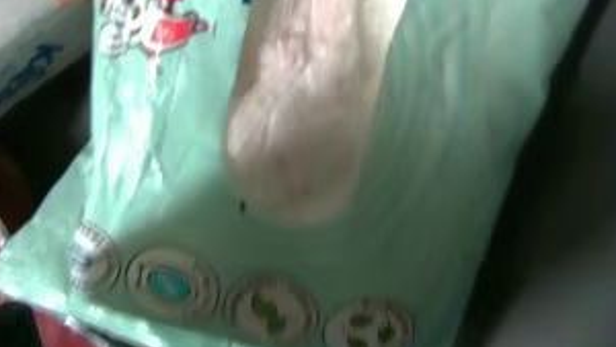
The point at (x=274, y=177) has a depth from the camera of 0.096 metres.
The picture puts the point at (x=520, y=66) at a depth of 0.095 metres.
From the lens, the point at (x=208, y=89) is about 0.093 metres away.
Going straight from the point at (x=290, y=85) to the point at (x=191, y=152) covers 0.017 metres.
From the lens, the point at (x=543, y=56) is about 0.096 metres away.
